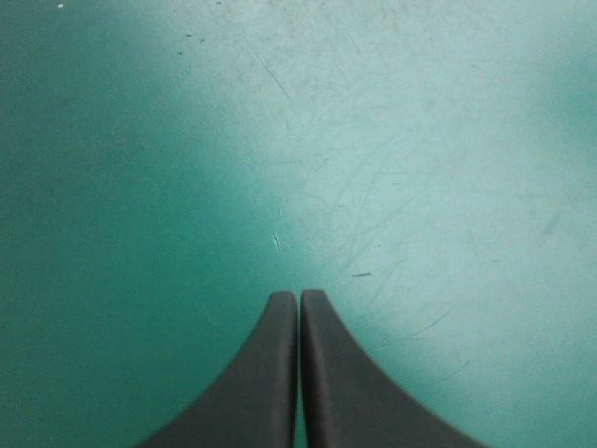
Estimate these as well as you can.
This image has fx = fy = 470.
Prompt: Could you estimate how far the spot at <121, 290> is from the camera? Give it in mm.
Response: Approx. 266 mm

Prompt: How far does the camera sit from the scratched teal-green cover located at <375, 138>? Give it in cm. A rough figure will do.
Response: Approx. 26 cm

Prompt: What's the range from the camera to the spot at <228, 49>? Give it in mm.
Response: Approx. 287 mm

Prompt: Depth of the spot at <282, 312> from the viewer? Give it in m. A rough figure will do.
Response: Approx. 0.10 m

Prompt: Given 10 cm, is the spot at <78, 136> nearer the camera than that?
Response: Nope

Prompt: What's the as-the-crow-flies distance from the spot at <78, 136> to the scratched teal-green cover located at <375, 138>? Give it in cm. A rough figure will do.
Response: Approx. 18 cm

